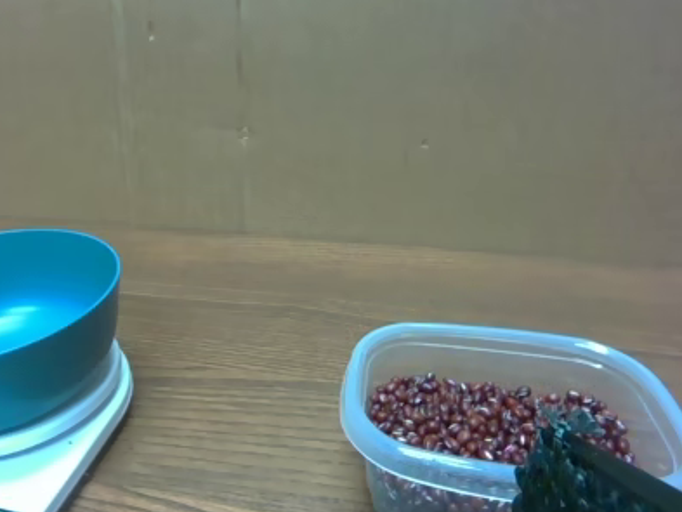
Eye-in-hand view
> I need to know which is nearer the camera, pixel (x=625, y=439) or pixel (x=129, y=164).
pixel (x=625, y=439)
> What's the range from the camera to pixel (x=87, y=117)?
Looks like 616 mm.
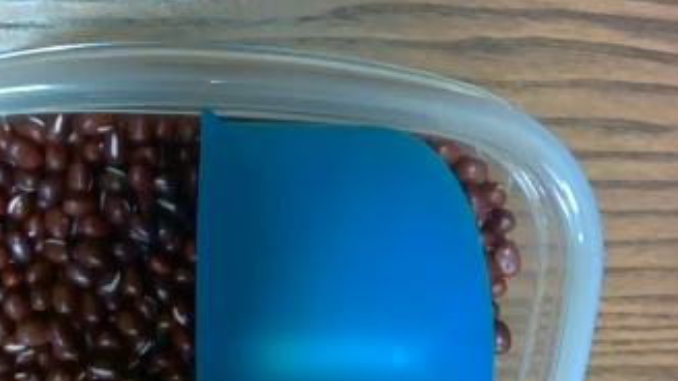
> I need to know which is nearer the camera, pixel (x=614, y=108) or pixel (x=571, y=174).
pixel (x=571, y=174)
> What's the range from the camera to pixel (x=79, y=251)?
Looks like 131 mm.
